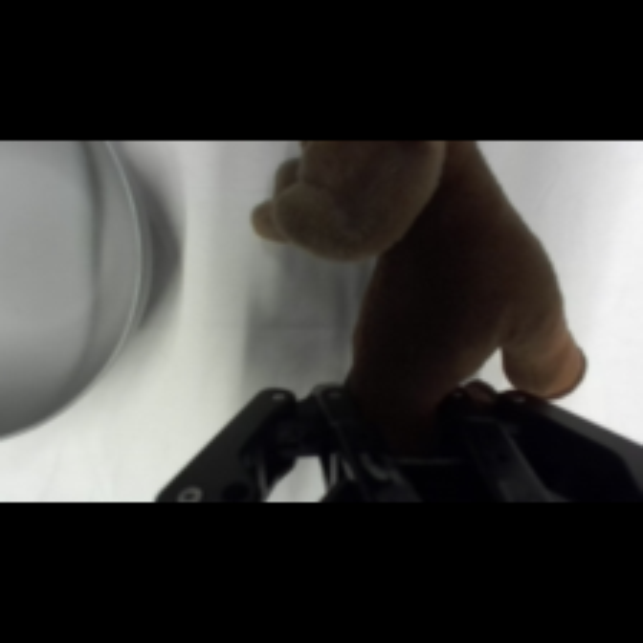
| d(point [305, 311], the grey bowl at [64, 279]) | 0.138 m |
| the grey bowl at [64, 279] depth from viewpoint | 0.197 m |
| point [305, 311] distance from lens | 0.214 m |
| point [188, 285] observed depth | 0.206 m |
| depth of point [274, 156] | 0.198 m |
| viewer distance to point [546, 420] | 0.104 m |
